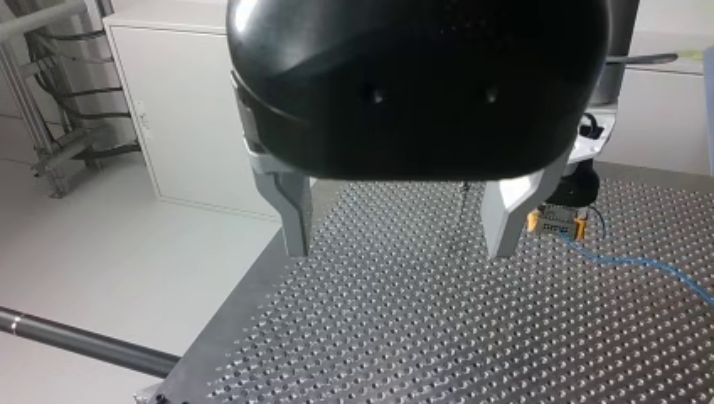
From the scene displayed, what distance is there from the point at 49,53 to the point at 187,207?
76.4 cm

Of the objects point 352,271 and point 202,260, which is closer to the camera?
point 352,271

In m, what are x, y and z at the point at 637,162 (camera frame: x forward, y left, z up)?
(1.487, -0.795, 0.161)

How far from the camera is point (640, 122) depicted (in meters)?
1.420

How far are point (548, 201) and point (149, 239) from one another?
164.8cm

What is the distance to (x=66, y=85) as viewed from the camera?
81.02 inches

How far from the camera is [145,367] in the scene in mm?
624

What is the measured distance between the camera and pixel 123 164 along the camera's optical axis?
2.345 meters

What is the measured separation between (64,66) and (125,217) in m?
0.654

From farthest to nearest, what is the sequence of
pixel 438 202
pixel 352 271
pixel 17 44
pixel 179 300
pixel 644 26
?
pixel 17 44 → pixel 179 300 → pixel 644 26 → pixel 438 202 → pixel 352 271

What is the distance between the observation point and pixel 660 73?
133.1 centimetres

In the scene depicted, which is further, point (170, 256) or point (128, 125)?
point (128, 125)

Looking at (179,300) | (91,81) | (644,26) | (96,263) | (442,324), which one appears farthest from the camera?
(91,81)

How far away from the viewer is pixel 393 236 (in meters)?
0.769

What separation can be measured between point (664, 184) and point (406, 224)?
18.04 inches

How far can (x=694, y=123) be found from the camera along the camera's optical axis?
137.6cm

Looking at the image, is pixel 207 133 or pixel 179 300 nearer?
pixel 179 300

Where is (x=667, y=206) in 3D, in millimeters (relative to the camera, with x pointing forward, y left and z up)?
(825, -490, 19)

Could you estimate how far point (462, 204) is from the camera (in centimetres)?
83.7

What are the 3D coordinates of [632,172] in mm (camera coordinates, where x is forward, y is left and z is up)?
(908, -476, 80)

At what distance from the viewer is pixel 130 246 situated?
1.863 meters

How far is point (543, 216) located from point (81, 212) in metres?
1.951

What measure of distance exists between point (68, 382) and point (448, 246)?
4.013ft
